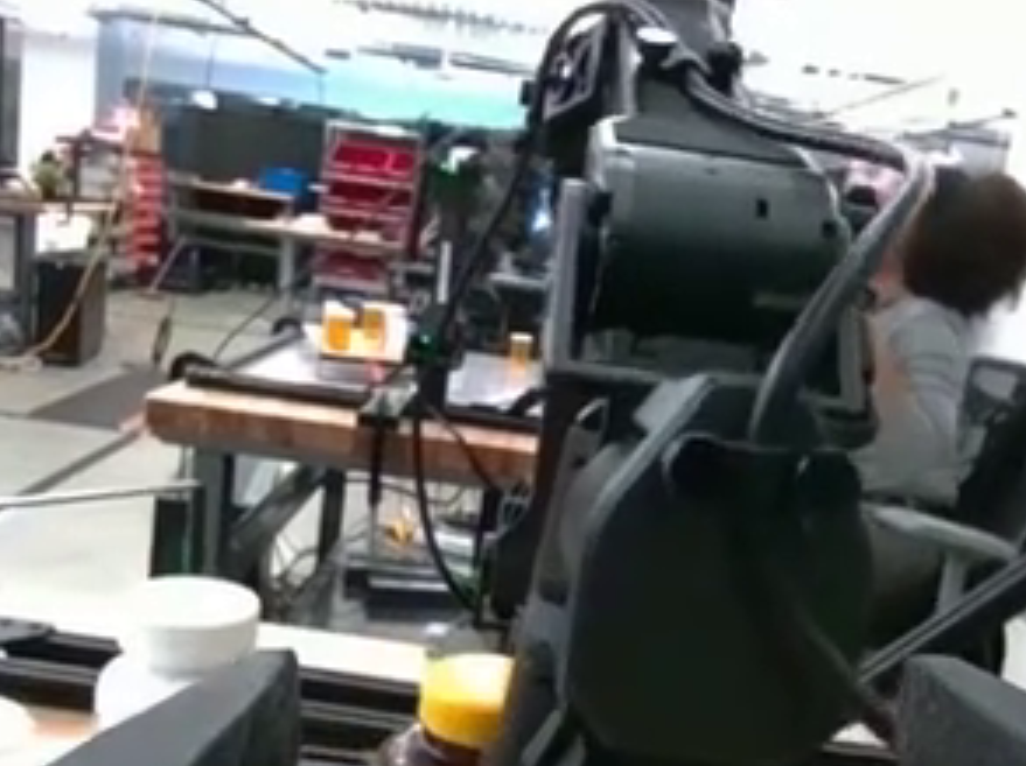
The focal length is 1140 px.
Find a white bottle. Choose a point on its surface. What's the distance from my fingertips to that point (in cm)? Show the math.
Where the fingertips would meet: pixel (624, 710), depth ≈ 11.0 cm
White bottle: pixel (187, 613), depth ≈ 42.7 cm
Forward = object depth - fingertip depth = 42.7 - 11.0 = 31.7 cm
Right of the fingertips ≈ -13.5 cm
Down from the fingertips ≈ 1.9 cm
Straight-line distance = sqrt(forward^2 + right^2 + down^2) = sqrt(31.7^2 + (-13.5)^2 + 1.9^2) = 34.5 cm
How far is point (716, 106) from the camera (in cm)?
34.5
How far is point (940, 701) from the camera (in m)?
0.098
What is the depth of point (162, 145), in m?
5.158
